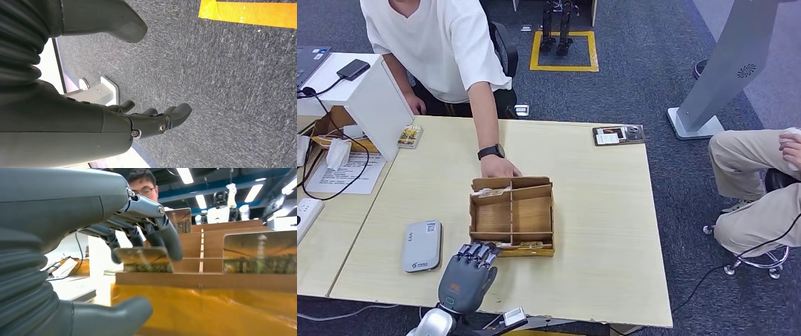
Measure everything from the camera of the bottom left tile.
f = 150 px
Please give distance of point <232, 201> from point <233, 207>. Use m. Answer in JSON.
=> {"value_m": 0.07}
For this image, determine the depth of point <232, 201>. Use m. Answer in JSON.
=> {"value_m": 1.74}
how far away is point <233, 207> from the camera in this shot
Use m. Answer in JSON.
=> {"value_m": 1.73}
